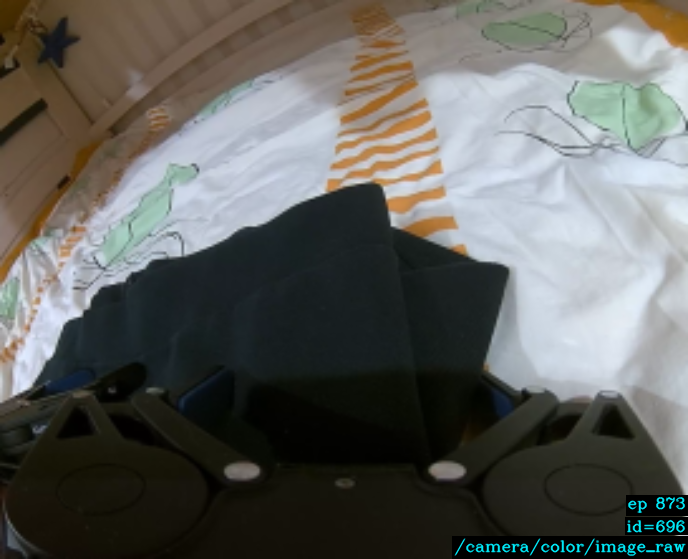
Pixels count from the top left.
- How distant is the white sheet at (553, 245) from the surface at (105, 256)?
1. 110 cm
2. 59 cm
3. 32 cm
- 2
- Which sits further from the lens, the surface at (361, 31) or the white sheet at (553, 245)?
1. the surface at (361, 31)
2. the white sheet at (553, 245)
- 1
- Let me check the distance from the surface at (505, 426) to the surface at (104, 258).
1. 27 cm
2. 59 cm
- 2
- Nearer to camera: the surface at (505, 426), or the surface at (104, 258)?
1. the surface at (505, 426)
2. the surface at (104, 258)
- 1
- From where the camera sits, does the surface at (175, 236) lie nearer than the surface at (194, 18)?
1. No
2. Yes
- 2
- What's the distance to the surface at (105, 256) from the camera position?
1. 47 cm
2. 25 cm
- 1
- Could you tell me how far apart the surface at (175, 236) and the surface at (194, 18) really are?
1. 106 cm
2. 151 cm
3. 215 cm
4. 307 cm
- 1
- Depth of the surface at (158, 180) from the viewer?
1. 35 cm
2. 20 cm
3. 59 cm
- 3
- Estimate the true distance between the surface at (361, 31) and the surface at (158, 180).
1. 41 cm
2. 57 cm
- 2
